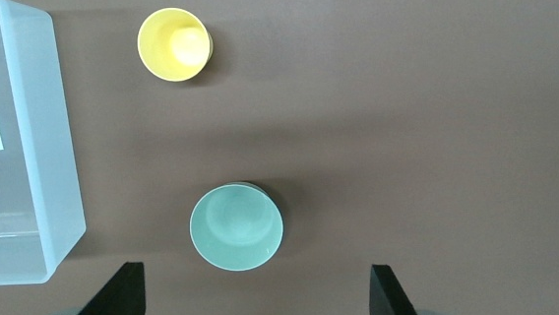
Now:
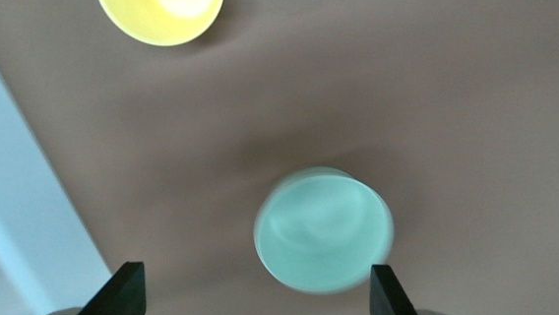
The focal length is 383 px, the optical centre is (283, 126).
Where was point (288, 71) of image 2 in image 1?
[242, 114]
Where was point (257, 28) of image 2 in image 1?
[229, 82]
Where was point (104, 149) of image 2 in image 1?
[109, 132]
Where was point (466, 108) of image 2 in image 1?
[355, 169]
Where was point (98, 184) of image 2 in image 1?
[97, 155]
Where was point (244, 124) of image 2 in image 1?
[205, 141]
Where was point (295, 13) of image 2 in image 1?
[255, 79]
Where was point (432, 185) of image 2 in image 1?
[323, 218]
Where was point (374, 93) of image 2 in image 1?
[295, 143]
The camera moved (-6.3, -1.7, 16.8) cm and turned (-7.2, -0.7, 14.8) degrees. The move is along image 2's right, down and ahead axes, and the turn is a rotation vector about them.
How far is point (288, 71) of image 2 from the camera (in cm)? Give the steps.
In image 1: (242, 114)
Lens distortion: small
Corrected for the turn = (242, 114) rotated by (7.2, 0.7, -14.8) degrees = (238, 76)
Parallax in x = 238 - 288 = -50 px
Pixels from centre = 238 - 283 = -45 px
Depth = (focal length * move right - pixels from centre * move ahead) / parallax = (383 * (-6.3) - (-45) * 16.8) / (-50) = (-2412.9 - (-756)) / (-50) = -1656.9 / (-50) = 33.1 cm
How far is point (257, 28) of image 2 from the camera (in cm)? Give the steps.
In image 1: (229, 82)
Lens distortion: small
Corrected for the turn = (229, 82) rotated by (7.2, 0.7, -14.8) degrees = (217, 48)
Parallax in x = 217 - 257 = -40 px
Pixels from centre = 217 - 283 = -66 px
Depth = (focal length * move right - pixels from centre * move ahead) / parallax = (383 * (-6.3) - (-66) * 16.8) / (-40) = (-2412.9 - (-1108.8)) / (-40) = -1304.1 / (-40) = 32.6 cm
